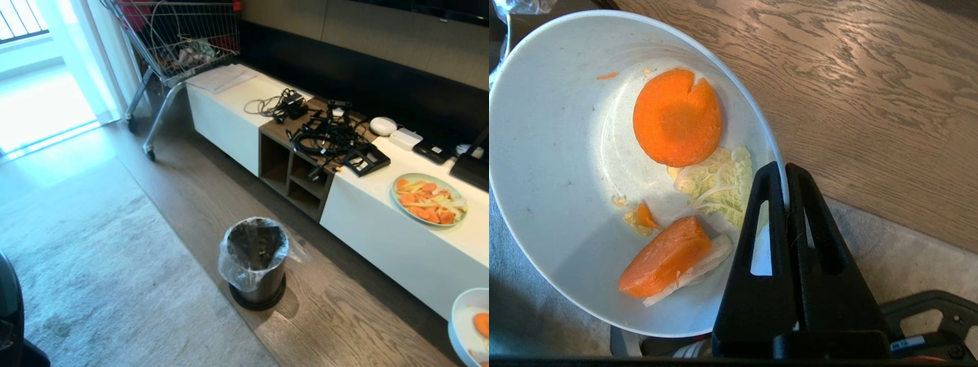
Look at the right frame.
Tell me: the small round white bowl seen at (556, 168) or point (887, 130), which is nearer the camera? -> the small round white bowl seen at (556, 168)
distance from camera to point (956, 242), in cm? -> 71 centimetres
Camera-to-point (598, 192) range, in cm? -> 17 centimetres
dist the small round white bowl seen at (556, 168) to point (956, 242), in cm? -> 83 centimetres
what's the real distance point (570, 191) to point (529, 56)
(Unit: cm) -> 6 centimetres
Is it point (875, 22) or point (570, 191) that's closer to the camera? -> point (570, 191)
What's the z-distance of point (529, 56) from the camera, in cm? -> 12 centimetres
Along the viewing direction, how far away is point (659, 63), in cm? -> 14 centimetres
